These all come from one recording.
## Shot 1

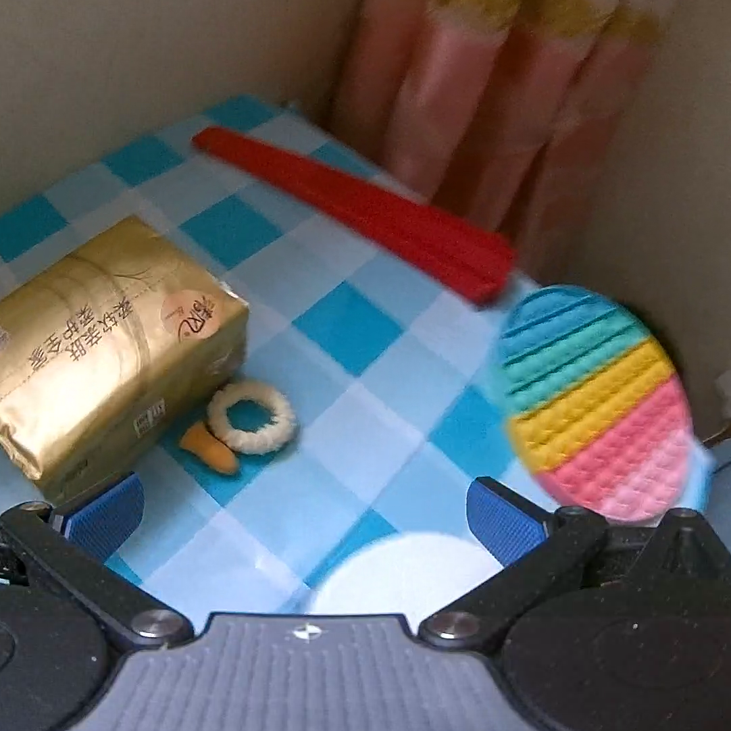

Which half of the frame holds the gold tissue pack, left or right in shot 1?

left

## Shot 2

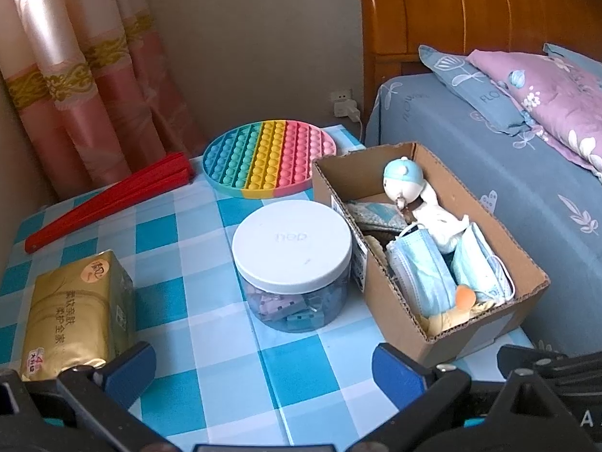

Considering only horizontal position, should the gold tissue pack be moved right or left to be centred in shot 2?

right

